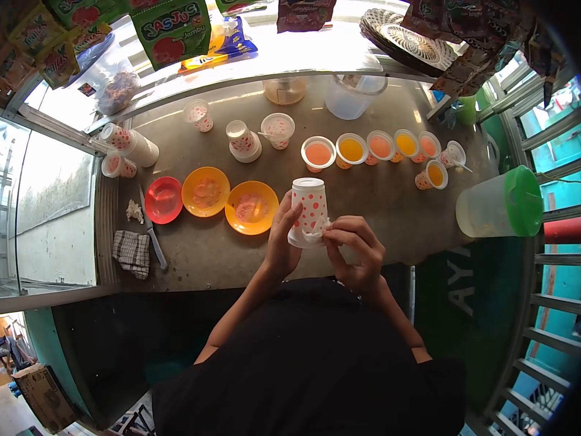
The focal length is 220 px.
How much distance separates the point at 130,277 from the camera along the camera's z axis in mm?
483

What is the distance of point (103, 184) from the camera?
44.7 cm

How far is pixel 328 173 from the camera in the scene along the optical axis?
1.721 feet

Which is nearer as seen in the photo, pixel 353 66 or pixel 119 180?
pixel 353 66

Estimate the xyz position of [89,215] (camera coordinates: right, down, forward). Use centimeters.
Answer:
(-52.2, -1.1, 41.0)

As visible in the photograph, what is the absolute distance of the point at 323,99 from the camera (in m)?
0.547

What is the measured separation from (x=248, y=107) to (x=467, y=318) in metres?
1.215

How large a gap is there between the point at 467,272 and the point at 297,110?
3.453 ft

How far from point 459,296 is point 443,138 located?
829 millimetres

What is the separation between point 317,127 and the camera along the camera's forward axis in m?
0.544

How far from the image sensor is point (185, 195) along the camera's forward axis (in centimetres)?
50.3

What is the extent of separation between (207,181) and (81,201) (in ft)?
1.284

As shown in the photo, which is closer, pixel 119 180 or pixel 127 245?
pixel 127 245

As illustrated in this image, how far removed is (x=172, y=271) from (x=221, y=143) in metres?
0.357

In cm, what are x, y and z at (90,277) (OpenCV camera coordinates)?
(-50.9, 15.2, 38.4)

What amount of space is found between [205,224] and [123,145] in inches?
11.42

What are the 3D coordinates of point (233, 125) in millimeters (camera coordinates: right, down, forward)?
(-112, -190, 420)

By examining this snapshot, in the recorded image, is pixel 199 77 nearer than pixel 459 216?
Yes

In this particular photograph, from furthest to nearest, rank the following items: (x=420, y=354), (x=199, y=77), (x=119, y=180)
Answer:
(x=119, y=180), (x=199, y=77), (x=420, y=354)

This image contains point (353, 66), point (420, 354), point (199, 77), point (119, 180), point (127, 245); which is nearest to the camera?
point (420, 354)

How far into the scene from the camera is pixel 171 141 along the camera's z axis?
0.540 metres

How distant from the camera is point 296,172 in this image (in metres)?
0.532

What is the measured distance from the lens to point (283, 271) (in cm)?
33.7
